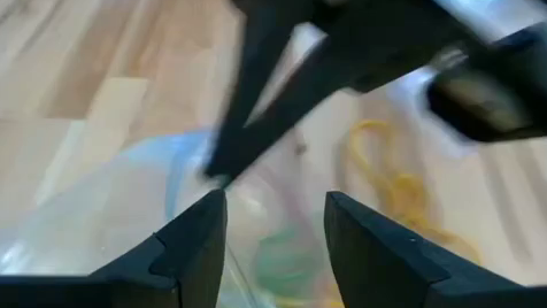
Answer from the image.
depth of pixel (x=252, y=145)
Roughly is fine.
12 cm.

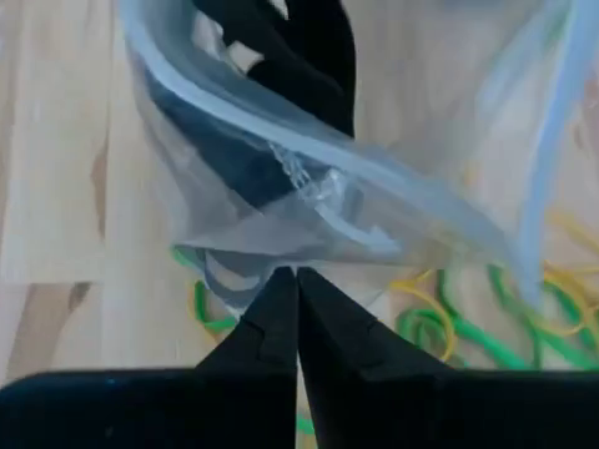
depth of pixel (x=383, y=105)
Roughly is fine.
22 cm.

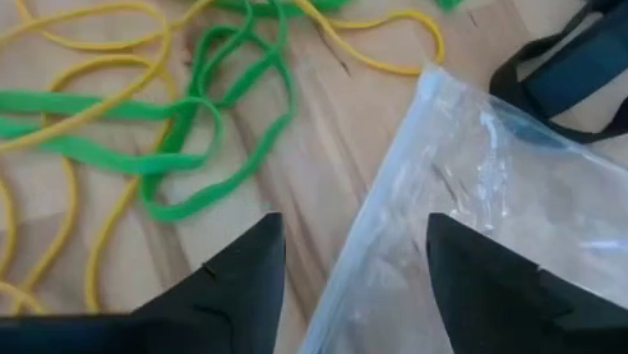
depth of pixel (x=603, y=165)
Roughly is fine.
16 cm.

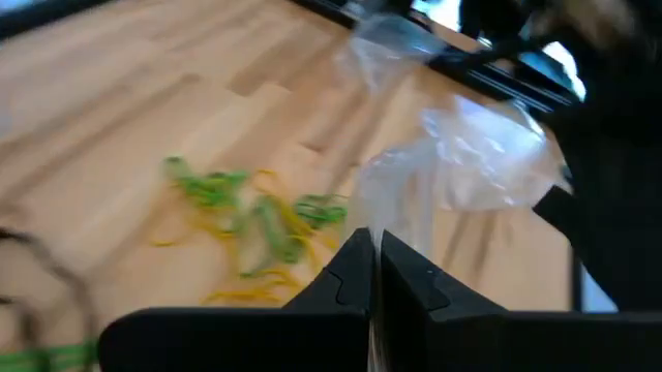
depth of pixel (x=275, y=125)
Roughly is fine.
42 cm.

